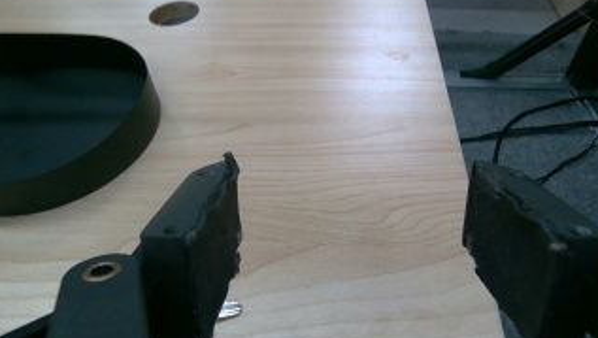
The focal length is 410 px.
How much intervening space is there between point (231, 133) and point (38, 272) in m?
0.14

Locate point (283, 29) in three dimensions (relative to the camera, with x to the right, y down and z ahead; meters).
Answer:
(-0.014, -0.130, 0.381)

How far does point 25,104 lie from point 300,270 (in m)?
0.26

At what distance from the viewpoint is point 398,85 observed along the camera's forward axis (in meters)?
0.31

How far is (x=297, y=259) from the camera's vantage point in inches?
8.74

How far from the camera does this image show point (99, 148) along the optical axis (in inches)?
9.91

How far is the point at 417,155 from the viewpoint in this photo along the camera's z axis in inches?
10.46

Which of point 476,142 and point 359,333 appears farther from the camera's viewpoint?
point 476,142

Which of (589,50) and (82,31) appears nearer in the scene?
(82,31)

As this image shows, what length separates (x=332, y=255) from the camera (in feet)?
0.73

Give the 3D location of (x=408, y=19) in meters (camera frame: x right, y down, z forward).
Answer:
(0.103, -0.140, 0.379)

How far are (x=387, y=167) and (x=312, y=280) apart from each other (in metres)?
0.09

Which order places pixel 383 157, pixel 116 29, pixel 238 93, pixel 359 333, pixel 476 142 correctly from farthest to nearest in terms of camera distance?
1. pixel 476 142
2. pixel 116 29
3. pixel 238 93
4. pixel 383 157
5. pixel 359 333

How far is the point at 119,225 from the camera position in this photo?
9.72 inches

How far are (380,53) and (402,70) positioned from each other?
30 millimetres

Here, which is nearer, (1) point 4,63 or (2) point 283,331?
(2) point 283,331

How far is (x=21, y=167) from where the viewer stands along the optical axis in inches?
11.14

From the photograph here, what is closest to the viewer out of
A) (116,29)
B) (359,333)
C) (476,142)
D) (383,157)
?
(359,333)

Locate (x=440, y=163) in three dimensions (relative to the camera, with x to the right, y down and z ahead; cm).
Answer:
(9.1, -0.4, 25.9)

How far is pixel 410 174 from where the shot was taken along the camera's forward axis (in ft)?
0.84

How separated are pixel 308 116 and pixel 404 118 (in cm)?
6.9

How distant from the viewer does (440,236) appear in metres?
0.22

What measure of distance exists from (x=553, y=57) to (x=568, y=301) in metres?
1.55
